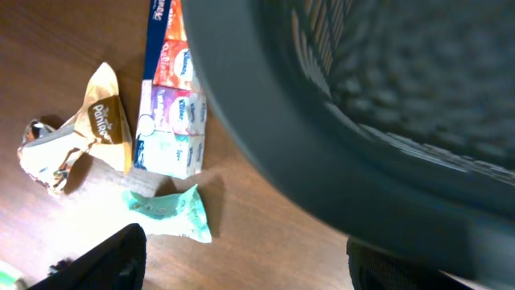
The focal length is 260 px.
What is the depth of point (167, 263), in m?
0.389
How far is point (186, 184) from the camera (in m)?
0.374
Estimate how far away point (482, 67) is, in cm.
26.3
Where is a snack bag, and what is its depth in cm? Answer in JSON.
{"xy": [93, 134], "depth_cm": 34.9}
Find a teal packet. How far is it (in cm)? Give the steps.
Position in the image: (169, 214)
Edge pixels: (131, 219), (205, 213)
Size in pixels = √((205 − 131)² + (219 − 213)²) = 74 px
True size ≈ 9.7 cm
Depth = focal length × true size ÷ size in pixels = 260 × 9.7 ÷ 74 = 34.1 cm
